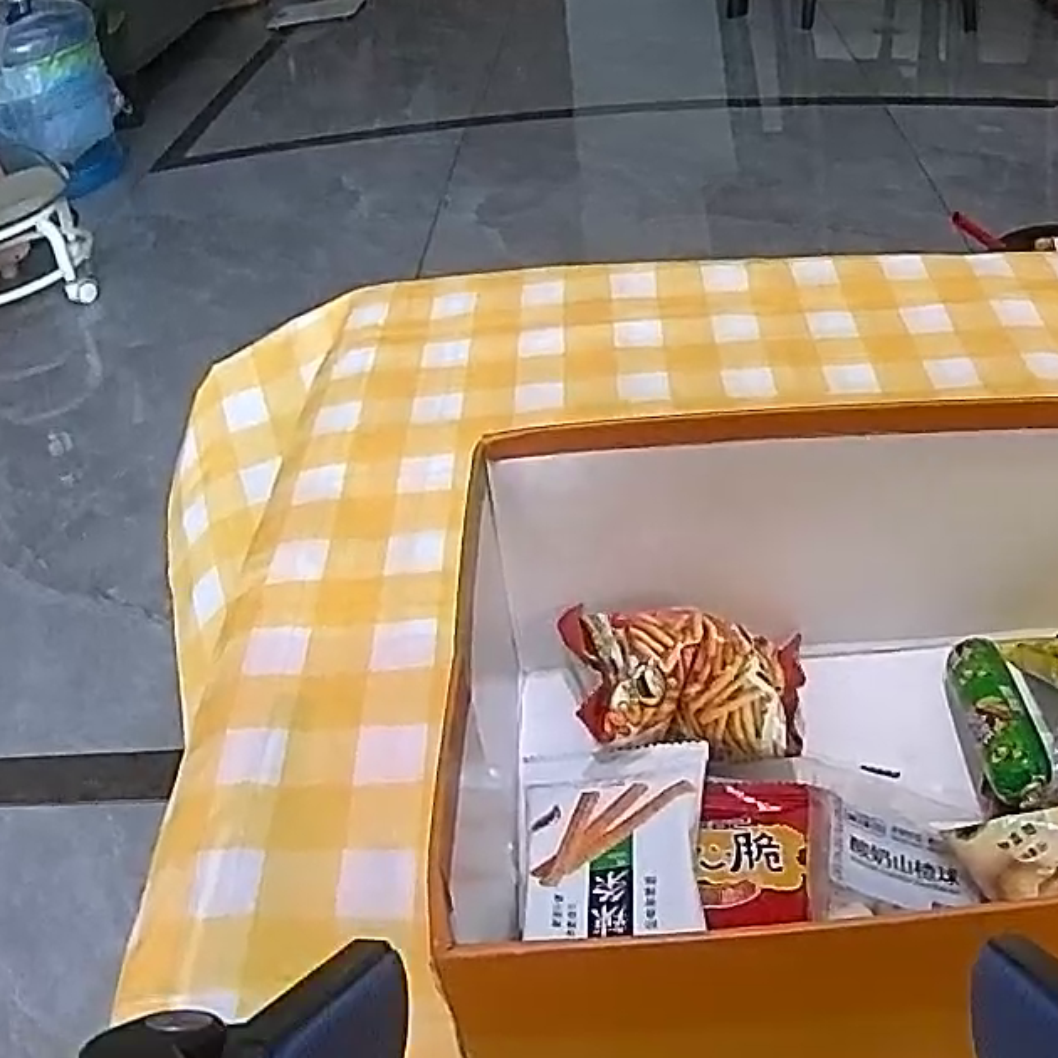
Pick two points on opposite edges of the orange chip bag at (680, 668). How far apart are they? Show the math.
Actual size ≈ 4.7 cm
Edge pixels: (680, 607), (680, 741)
Apparent size = 741 − 607 = 134 px
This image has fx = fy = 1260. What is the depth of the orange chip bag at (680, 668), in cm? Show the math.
Depth = focal length × actual size ÷ apparent size = 1260 × 4.7 ÷ 134 = 44.2 cm
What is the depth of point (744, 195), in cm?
189.4
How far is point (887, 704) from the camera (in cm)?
48.1
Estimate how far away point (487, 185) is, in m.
1.963
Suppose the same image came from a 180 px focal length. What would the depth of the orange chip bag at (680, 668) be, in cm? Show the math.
Depth = focal length × actual size ÷ apparent size = 180 × 4.7 ÷ 134 = 6.3 cm
